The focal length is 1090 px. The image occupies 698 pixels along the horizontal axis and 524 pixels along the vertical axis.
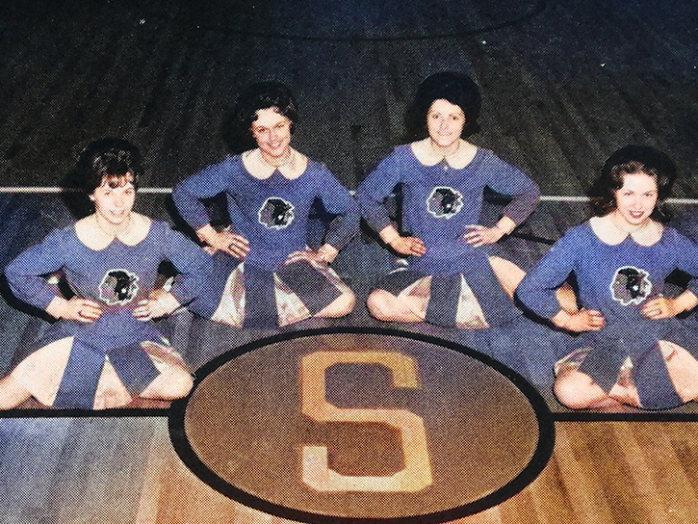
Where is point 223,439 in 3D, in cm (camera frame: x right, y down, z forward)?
(-48, 68, 418)

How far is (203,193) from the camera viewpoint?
506cm

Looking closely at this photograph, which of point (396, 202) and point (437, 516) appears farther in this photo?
point (396, 202)

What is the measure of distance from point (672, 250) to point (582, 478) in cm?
104

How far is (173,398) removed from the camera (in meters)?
4.40

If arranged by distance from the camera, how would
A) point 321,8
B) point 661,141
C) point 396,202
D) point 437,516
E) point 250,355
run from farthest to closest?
point 321,8 > point 661,141 > point 396,202 > point 250,355 > point 437,516

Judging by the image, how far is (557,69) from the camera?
940cm

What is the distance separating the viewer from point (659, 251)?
4.42 meters

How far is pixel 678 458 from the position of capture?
414 centimetres

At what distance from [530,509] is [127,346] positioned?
173 cm

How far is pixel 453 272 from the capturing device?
16.5 ft

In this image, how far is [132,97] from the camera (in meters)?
8.48

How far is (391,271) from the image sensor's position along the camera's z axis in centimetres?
544

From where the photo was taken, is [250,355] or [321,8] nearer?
[250,355]

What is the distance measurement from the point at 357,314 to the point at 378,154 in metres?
2.37

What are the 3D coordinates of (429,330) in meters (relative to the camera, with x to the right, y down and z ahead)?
(0.37, 0.31, 4.95)

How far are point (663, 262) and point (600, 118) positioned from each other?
397 centimetres

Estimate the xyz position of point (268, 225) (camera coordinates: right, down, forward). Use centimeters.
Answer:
(-37, -17, 503)

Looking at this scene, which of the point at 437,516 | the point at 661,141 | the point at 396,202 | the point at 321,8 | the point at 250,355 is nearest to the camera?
the point at 437,516

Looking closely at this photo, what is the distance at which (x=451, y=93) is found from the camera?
15.5 ft

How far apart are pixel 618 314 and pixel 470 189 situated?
945mm

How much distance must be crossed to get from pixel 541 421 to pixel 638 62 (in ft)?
20.0

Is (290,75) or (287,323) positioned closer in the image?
(287,323)
